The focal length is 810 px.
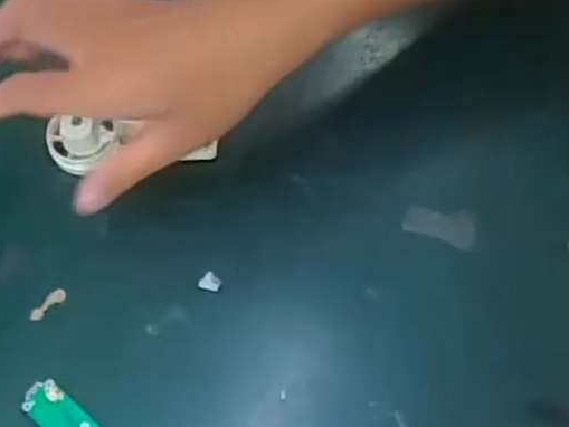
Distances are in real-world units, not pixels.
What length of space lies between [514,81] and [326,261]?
155 millimetres

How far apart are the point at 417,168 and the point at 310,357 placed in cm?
12.4

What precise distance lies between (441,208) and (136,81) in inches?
7.04

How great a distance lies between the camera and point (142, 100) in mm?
372

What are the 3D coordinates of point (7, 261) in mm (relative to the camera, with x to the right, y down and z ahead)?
(-150, 26, 434)

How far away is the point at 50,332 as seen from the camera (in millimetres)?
415

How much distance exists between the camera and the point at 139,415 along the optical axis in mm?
395

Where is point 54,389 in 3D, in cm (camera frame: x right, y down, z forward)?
(-11.4, 8.7, 39.9)

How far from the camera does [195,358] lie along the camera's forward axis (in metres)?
0.409

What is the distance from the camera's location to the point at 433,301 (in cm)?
42.0

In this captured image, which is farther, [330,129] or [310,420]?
[330,129]

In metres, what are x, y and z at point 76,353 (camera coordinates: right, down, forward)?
(-0.106, 0.071, 0.410)

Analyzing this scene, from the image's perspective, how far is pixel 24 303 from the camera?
423 millimetres

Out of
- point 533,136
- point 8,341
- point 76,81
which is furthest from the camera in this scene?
point 533,136

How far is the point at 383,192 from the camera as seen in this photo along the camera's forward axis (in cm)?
44.7

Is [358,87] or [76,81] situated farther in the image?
[358,87]

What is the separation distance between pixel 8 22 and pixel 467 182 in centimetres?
25.2

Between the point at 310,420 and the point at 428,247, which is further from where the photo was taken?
the point at 428,247

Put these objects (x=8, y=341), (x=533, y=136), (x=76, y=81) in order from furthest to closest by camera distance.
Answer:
(x=533, y=136), (x=8, y=341), (x=76, y=81)

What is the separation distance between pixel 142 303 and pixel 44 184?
9.1 cm

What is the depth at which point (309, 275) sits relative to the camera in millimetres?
425

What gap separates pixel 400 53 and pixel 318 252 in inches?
5.49

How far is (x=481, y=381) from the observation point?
0.402 m
